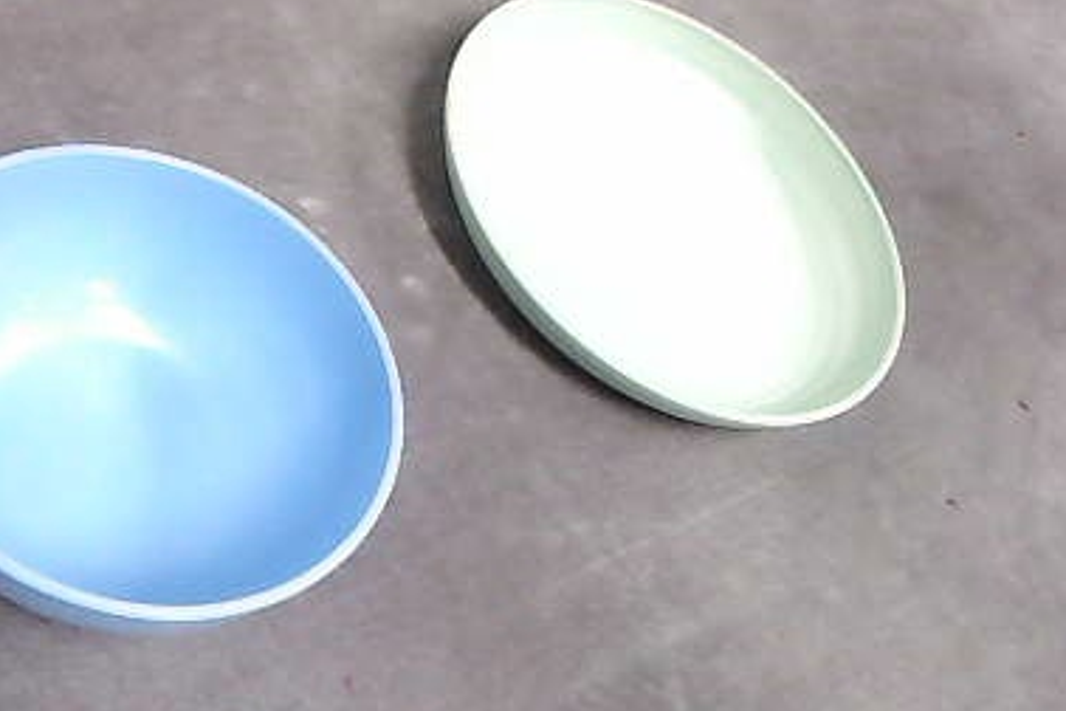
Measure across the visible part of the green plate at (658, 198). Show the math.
Physical size ≈ 19.8 cm
Edges: (471, 35), (869, 389)
Size in pixels = √((869 - 471)² + (389 - 35)²) = 533 px
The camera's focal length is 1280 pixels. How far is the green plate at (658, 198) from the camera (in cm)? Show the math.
Depth = focal length × physical size / size in pixels = 1280 × 19.8 / 533 = 47.5 cm
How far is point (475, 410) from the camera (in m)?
0.429
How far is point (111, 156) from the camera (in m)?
0.343
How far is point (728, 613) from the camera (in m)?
0.432
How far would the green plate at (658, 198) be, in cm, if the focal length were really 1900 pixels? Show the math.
Depth = focal length × physical size / size in pixels = 1900 × 19.8 / 533 = 70.6 cm
